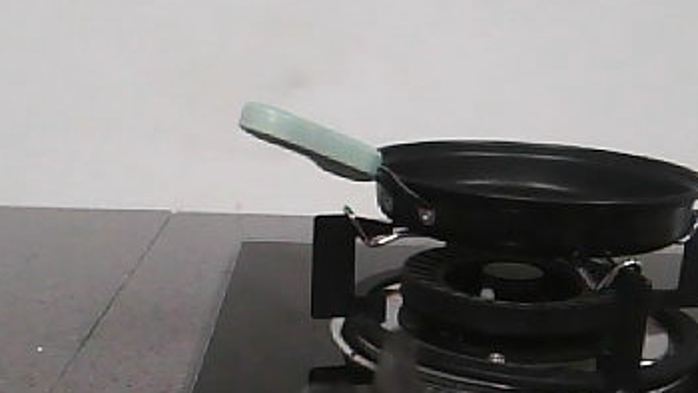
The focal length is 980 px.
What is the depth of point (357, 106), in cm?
73.1
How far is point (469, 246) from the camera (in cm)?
40.2
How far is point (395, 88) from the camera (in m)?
0.728
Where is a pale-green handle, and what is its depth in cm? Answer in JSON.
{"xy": [306, 138], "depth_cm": 39.1}
